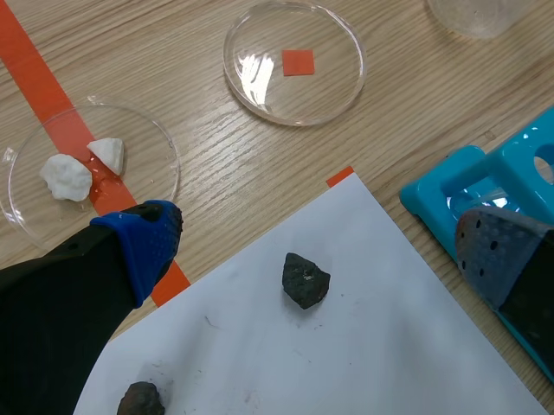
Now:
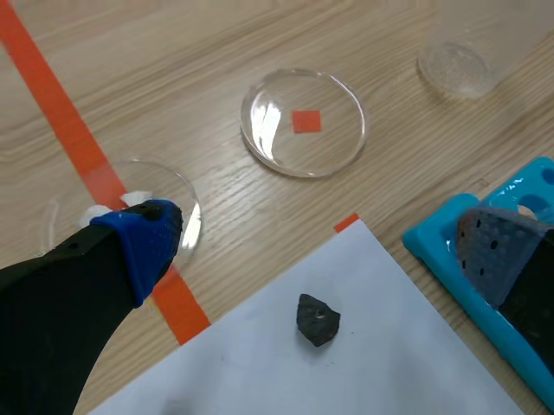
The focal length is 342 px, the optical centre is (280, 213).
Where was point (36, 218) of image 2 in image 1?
out of view
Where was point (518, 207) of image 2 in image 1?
[535, 159]
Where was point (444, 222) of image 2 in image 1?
[446, 177]
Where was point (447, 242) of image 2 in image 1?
[448, 199]
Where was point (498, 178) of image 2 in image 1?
[506, 131]
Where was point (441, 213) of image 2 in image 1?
[443, 167]
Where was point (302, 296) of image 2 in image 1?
[289, 255]
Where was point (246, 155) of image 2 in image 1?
[229, 100]
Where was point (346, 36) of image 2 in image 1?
out of view
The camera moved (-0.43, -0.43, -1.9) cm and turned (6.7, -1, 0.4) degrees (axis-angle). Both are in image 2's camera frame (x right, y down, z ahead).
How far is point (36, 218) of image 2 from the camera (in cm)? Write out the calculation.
Match in image 1: out of view, so can't triangulate
Depth by eye ≈ 20.7 cm
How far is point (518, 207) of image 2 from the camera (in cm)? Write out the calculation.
Match in image 1: (535, 159)
Lens distortion: small
With the camera's turn undone = (535, 159) rotated by (-6.7, 1, -0.4) degrees = (541, 197)
Parallax in x = 541 − 518 = 23 px
Pixels from centre = 541 − 280 = 261 px
Depth = (focal length × move right − pixels from centre × move ahead) / parallax = (342 × (-0.43) − 261 × (-1.9)) / 23 = (-147.06 − (-495.9)) / 23 = 348.84 / 23 = 15.2 cm
